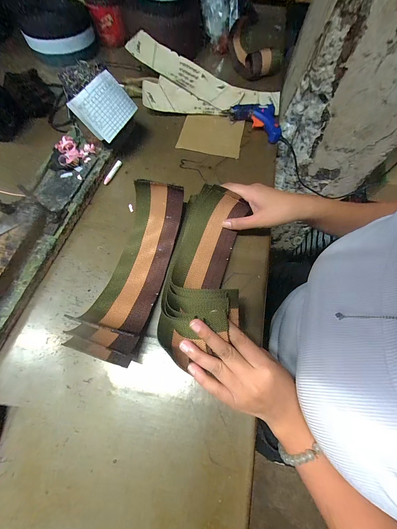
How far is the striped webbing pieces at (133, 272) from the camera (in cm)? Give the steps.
Edges: (159, 182), (93, 357)
Physical size ≈ 27.4 cm
Size in the image = √((159 - 93)² + (357 - 182)²) = 187 px
Focal length ≈ 210 px
Depth = focal length × physical size / size in the image = 210 × 27.4 / 187 = 30.8 cm
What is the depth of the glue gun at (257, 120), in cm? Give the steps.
Edges: (230, 108), (280, 139)
Physical size ≈ 13.2 cm
Size in the image = √((280 - 230)² + (139 - 108)²) = 59 px
Depth = focal length × physical size / size in the image = 210 × 13.2 / 59 = 47.0 cm
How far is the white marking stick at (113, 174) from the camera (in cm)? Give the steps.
Edges: (121, 160), (104, 185)
Physical size ≈ 5.7 cm
Size in the image = √((121 - 104)² + (185 - 160)²) = 30 px
Depth = focal length × physical size / size in the image = 210 × 5.7 / 30 = 39.9 cm
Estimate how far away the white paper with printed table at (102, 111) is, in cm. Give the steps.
Edges: (85, 86), (123, 127)
Physical size ≈ 9.4 cm
Size in the image = √((123 - 85)² + (127 - 86)²) = 56 px
Depth = focal length × physical size / size in the image = 210 × 9.4 / 56 = 35.2 cm
